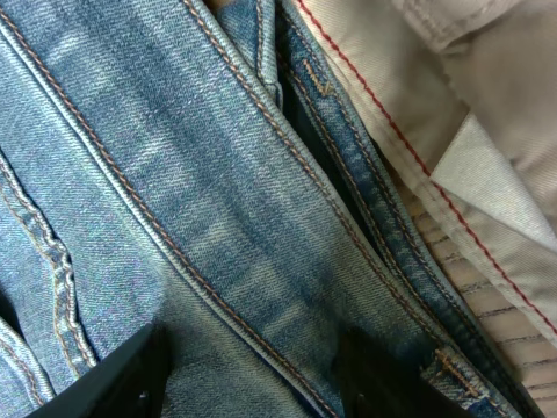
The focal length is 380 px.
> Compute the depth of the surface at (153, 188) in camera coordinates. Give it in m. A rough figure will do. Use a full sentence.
The camera is separated from the surface at (153, 188) by 0.08 metres.
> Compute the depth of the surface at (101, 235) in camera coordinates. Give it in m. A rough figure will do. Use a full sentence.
The camera is separated from the surface at (101, 235) by 0.09 metres.
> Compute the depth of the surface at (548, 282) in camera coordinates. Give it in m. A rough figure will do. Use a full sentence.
The camera is separated from the surface at (548, 282) by 0.09 metres.
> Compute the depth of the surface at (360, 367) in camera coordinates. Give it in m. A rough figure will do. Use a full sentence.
The camera is separated from the surface at (360, 367) by 0.08 metres.
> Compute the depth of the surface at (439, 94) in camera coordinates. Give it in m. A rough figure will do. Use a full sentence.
The camera is separated from the surface at (439, 94) by 0.09 metres.
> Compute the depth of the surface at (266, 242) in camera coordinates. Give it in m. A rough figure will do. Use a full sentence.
The camera is separated from the surface at (266, 242) by 0.09 metres.
